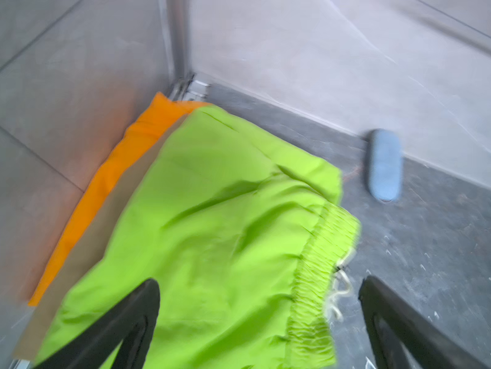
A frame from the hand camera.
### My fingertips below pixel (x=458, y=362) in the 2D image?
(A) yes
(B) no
(B)

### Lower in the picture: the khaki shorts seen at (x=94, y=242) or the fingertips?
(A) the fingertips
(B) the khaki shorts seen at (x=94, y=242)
(A)

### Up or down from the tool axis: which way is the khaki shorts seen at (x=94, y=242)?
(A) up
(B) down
(B)

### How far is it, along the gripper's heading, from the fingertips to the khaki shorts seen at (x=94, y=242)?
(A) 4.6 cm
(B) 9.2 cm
(B)

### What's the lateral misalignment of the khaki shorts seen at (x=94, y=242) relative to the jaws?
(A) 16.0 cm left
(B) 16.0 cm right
(A)

